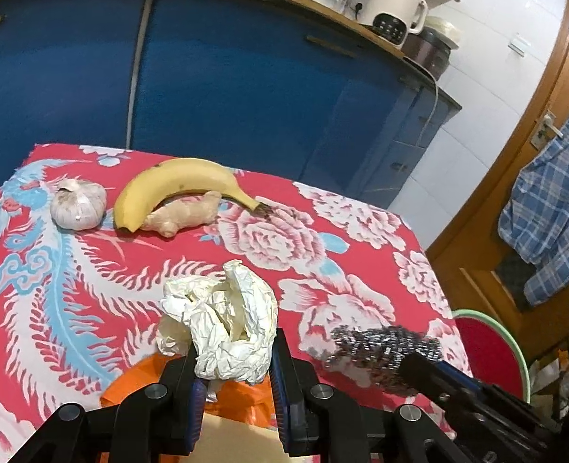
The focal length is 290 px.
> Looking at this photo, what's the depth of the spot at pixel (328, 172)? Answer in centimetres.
approx. 87.0 centimetres
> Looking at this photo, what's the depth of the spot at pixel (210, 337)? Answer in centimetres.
approx. 9.4 centimetres
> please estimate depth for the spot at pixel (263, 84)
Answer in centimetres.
approx. 50.9 centimetres
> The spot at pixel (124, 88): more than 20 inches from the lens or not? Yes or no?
no
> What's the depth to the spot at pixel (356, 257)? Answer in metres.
approx. 0.331 metres
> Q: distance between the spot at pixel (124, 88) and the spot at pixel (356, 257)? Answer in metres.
approx. 0.409 metres
